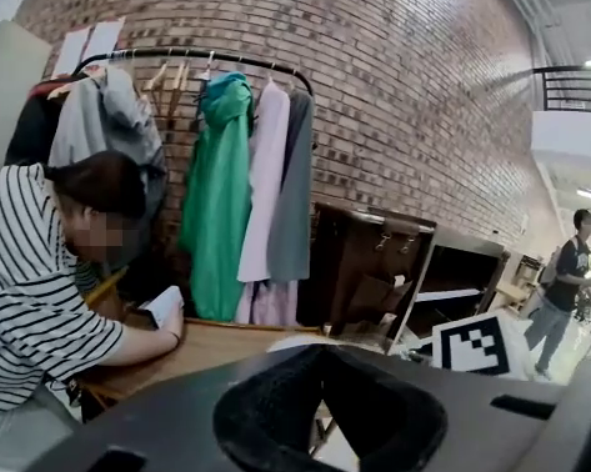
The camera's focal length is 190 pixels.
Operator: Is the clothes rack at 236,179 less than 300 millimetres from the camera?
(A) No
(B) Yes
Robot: (A) No
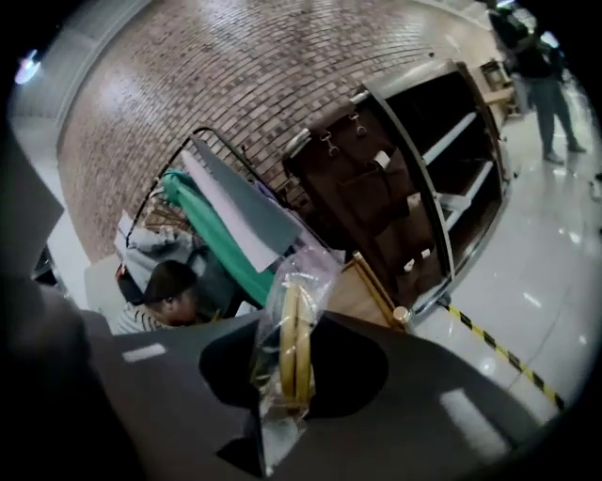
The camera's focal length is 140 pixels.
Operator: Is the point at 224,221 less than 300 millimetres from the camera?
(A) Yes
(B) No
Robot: (B) No
